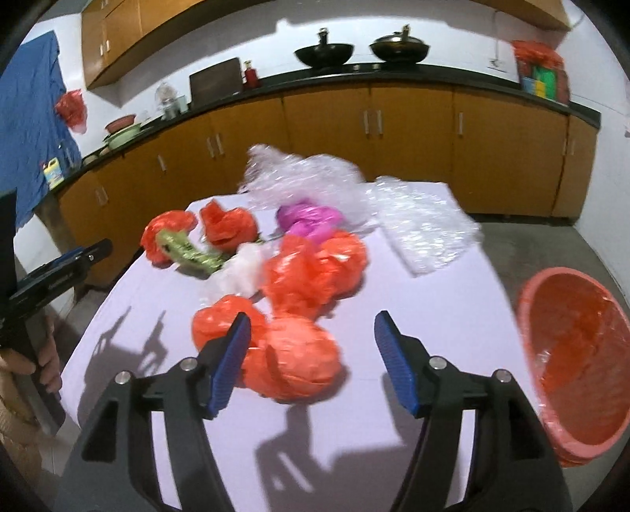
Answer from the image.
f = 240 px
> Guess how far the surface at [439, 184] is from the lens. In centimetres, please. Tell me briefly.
Seen from the camera, the surface at [439, 184] lies at a depth of 40.3 centimetres.
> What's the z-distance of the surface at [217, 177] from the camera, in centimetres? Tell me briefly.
In camera coordinates, the surface at [217, 177] has a depth of 118.9 centimetres.
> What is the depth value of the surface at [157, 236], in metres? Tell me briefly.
The surface at [157, 236] appears at a camera distance of 0.299 metres.
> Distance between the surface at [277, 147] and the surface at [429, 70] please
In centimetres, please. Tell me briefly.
The estimated distance from the surface at [429, 70] to the surface at [277, 147] is 111.9 centimetres.
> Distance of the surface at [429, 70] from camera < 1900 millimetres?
Yes.
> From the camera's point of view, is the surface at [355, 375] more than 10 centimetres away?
Yes.
